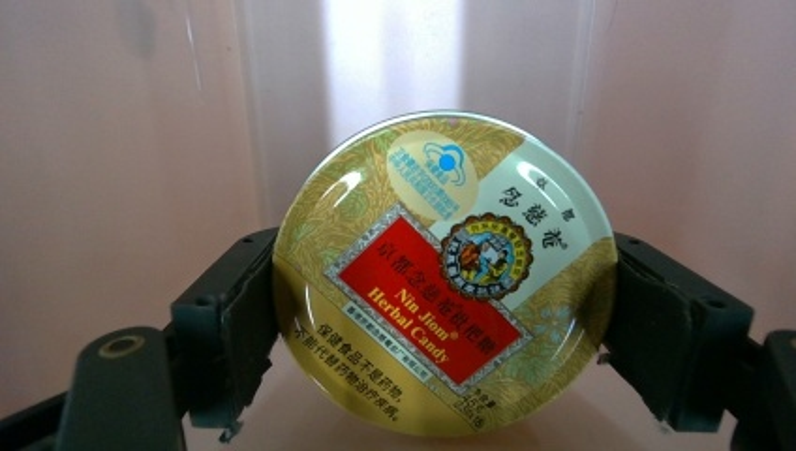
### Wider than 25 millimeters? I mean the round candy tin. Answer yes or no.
yes

